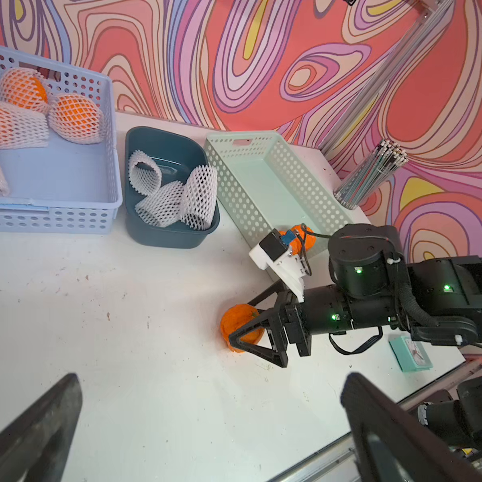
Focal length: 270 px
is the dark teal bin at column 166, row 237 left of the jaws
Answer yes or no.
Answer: Yes
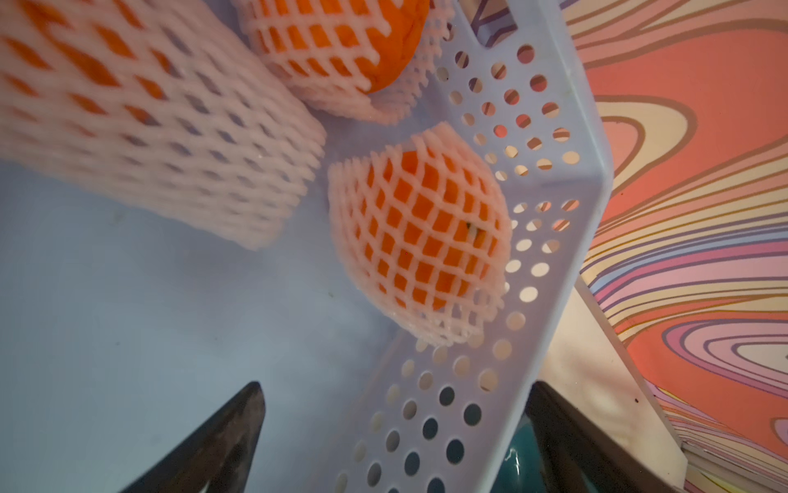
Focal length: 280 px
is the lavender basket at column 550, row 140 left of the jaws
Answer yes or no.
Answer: No
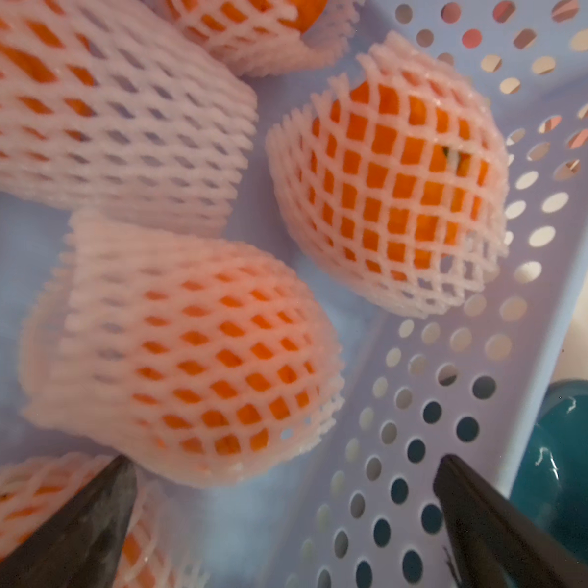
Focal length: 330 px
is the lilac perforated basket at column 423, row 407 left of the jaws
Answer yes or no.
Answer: No
